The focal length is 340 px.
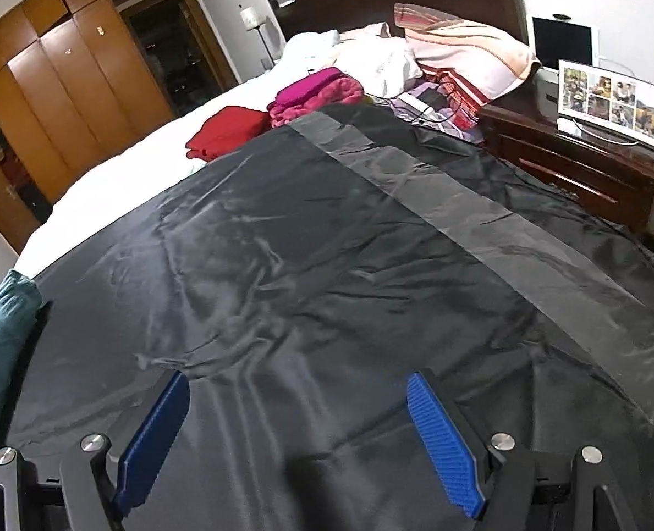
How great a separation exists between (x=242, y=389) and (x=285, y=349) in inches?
1.26

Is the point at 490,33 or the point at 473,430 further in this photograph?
the point at 490,33

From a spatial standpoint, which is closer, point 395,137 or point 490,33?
point 395,137

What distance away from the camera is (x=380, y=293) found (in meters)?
0.185

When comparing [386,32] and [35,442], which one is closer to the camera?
[35,442]

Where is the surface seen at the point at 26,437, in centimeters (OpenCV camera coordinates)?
(-25.7, 14.7, 17.5)

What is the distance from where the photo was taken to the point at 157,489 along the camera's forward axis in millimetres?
130

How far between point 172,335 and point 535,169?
0.902 meters

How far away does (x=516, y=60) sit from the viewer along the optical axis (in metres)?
0.707

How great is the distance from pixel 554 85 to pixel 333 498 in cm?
118.9

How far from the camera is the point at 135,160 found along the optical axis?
1398mm

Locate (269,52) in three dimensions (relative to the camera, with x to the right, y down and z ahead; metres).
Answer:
(-0.430, -1.763, 2.361)

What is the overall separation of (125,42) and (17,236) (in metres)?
2.516

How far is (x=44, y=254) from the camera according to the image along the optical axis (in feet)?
3.042

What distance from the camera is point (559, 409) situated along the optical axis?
10.7 cm

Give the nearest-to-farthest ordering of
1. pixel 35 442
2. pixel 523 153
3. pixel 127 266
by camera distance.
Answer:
1. pixel 35 442
2. pixel 127 266
3. pixel 523 153

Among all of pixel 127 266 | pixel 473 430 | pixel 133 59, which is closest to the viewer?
pixel 473 430

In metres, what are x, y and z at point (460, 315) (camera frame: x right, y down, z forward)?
(0.066, 0.024, 0.157)

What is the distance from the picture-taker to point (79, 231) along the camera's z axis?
974 millimetres

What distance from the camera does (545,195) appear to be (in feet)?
0.633

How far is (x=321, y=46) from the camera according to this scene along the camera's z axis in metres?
1.240

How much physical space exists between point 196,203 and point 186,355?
0.216 meters

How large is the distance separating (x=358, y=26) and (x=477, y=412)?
178.8 centimetres
